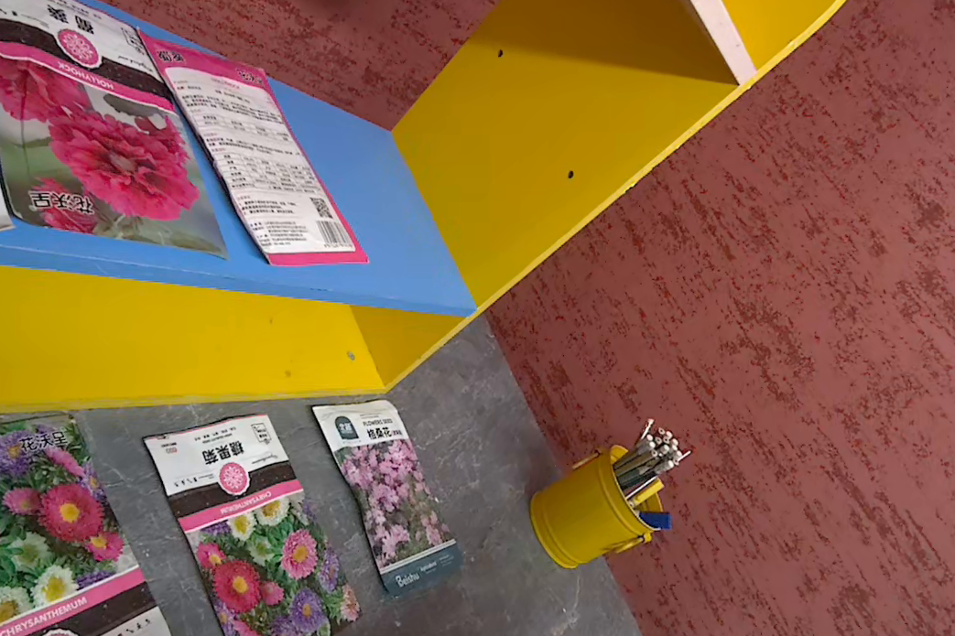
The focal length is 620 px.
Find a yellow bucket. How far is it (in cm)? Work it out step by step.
Position in the image: (587, 522)
Endpoints: (535, 528), (624, 496)
Span in pixels = √((624 - 535)² + (528 - 496)²) = 95 px
Actual span ≈ 10.9 cm
Depth = focal length × actual span / span in pixels = 620 × 10.9 / 95 = 71.1 cm
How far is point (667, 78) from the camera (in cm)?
45.1
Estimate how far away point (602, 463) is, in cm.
67.3
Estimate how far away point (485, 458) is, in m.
0.72
